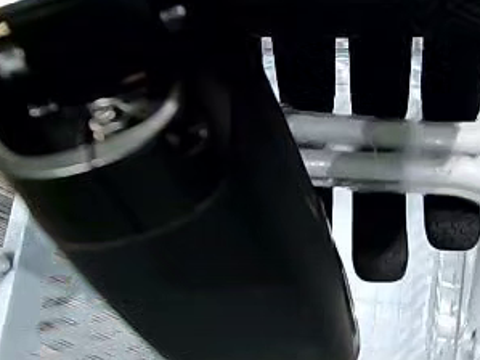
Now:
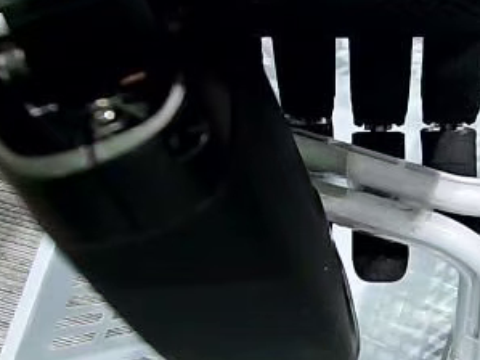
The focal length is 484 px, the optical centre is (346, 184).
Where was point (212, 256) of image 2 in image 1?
on the gripper
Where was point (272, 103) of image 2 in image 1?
on the gripper
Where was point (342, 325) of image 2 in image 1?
on the gripper
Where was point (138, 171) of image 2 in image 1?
on the gripper
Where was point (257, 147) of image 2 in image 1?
on the gripper
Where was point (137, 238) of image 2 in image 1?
on the gripper
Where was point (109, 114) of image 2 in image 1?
on the gripper
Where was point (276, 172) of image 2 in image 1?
on the gripper
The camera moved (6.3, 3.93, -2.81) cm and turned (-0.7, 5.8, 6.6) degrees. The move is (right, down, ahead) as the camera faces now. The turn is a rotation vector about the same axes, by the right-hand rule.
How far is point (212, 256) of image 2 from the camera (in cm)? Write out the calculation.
Match in image 1: it moves with the camera, so can't triangulate
Depth ≈ 6.7 cm
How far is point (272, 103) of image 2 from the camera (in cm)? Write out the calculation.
Match in image 1: it moves with the camera, so can't triangulate
Depth ≈ 6.9 cm
